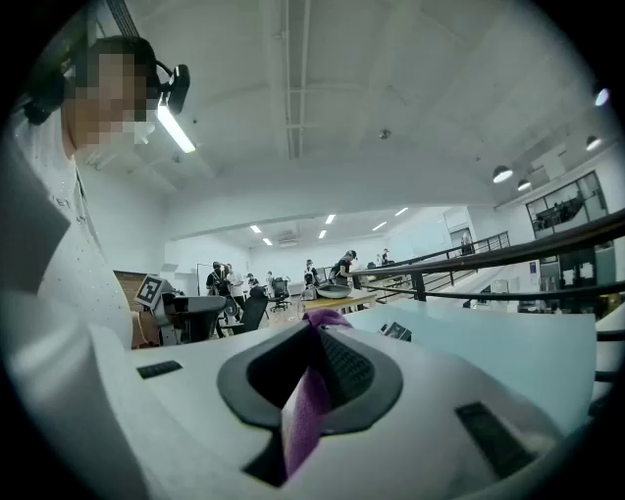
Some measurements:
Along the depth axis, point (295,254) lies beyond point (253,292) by twelve feet.
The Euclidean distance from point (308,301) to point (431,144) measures fourteen feet.
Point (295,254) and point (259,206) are ten feet apart.
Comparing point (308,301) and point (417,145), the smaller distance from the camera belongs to point (308,301).
